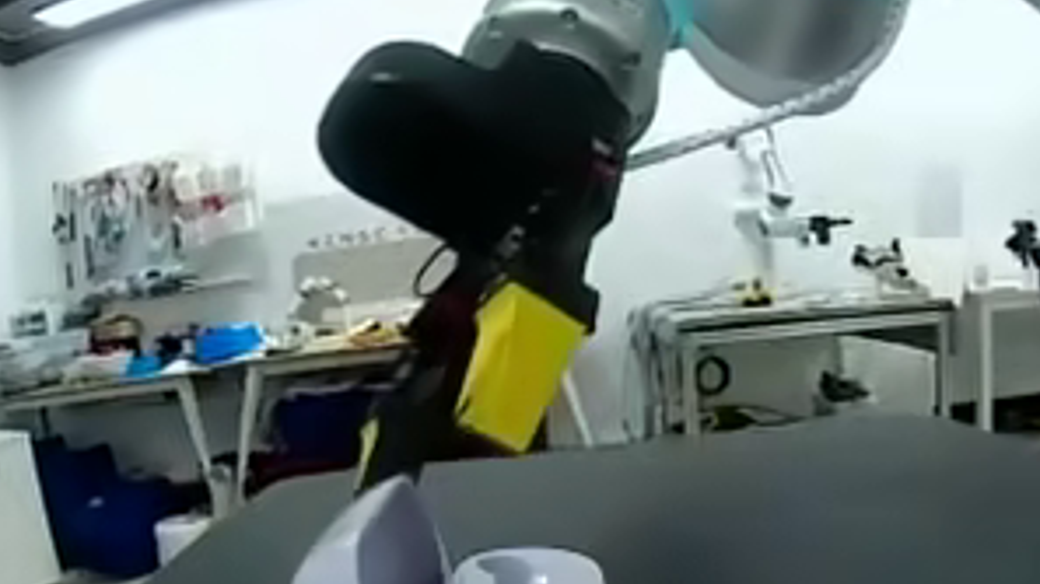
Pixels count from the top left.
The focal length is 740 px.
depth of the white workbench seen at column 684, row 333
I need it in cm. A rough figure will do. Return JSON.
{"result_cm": 235}

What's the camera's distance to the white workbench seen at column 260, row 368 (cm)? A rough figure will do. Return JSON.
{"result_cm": 267}

